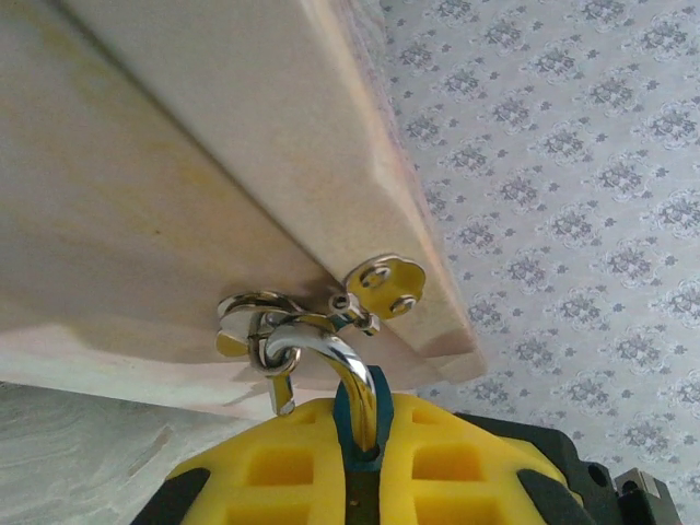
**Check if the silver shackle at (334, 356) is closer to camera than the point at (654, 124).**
yes

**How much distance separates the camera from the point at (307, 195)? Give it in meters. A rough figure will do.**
0.06 m

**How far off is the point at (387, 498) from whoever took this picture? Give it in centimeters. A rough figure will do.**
6 cm

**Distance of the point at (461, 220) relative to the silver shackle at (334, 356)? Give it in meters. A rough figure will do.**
0.59 m

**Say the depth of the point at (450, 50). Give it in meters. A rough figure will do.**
0.65 m

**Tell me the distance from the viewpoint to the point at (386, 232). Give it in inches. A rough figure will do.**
3 in

